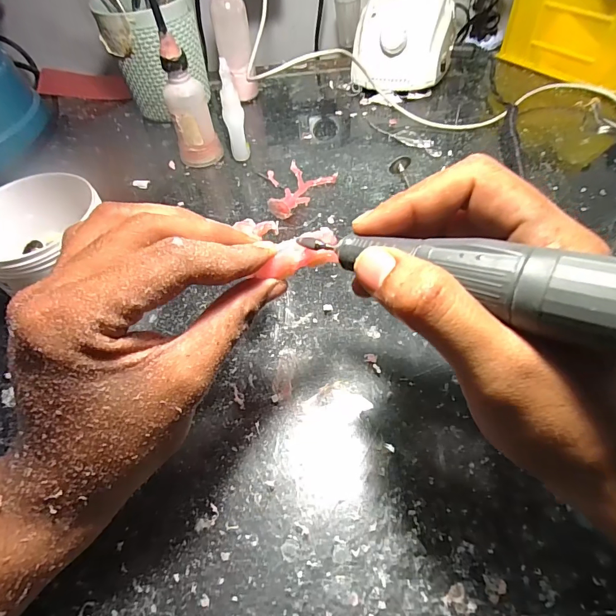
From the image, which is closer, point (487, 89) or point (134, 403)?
point (134, 403)

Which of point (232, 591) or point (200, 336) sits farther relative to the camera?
point (232, 591)

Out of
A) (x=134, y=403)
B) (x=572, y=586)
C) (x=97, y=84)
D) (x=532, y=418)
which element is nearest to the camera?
(x=532, y=418)

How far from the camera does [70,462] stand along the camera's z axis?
14.3 centimetres

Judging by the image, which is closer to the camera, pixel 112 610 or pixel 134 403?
pixel 134 403

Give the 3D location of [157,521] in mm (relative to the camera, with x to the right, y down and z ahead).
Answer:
(-80, 113, 210)

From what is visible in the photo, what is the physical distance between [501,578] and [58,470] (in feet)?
0.655

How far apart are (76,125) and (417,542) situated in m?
0.532

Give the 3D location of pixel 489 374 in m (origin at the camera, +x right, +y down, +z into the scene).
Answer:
(0.055, 0.020, 0.122)

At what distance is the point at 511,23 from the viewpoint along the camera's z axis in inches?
18.17

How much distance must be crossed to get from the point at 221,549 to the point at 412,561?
0.095m

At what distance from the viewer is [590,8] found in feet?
1.304

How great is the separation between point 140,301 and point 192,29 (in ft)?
1.280

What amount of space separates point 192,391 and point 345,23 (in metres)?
0.505

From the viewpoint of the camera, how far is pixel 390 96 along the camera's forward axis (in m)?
0.438

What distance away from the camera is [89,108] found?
483mm

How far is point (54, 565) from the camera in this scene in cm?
15.7

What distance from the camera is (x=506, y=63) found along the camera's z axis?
484 millimetres

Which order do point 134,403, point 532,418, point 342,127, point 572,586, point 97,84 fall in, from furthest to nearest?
point 97,84 > point 342,127 > point 572,586 > point 134,403 > point 532,418

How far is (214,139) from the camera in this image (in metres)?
0.392

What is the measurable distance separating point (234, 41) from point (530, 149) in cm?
32.3

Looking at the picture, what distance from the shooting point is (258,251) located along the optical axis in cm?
17.4

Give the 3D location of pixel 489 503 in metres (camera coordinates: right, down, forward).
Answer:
(0.094, 0.101, 0.205)
